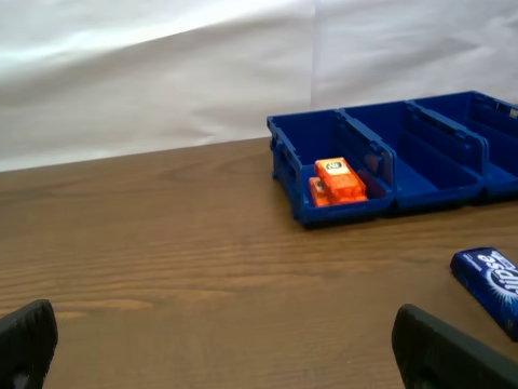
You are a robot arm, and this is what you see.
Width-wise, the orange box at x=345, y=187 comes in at 3.8 centimeters.
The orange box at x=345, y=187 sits 38.0 centimeters from the camera.
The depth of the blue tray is 40.7 centimeters.
